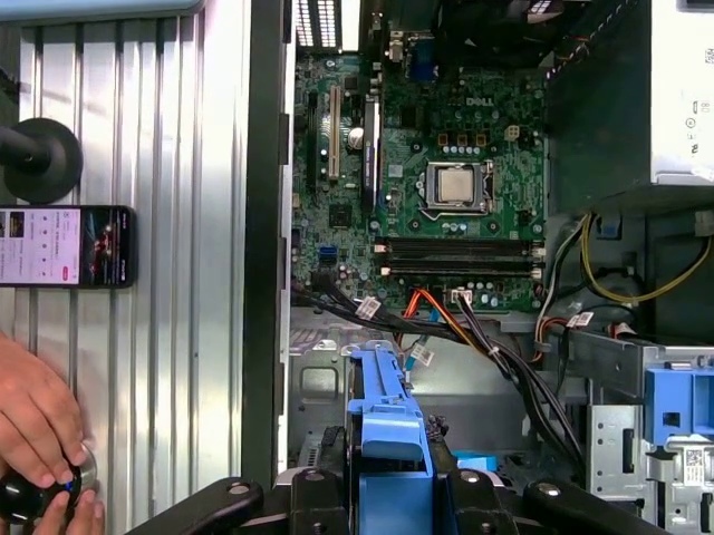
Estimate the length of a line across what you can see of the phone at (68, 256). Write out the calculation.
True size ≈ 7.7 cm
Edges: (68, 206), (68, 287)
Size in pixels = 287 - 206 = 81 px
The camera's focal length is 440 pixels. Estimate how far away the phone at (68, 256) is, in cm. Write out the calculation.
Depth = focal length · true size / size in pixels = 440 · 7.7 / 81 = 41.8 cm
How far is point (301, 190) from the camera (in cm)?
41.7
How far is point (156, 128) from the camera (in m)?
0.434
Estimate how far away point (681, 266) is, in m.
0.385
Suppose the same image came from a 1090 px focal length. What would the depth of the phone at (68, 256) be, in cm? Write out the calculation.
Depth = focal length · true size / size in pixels = 1090 · 7.7 / 81 = 103.6 cm
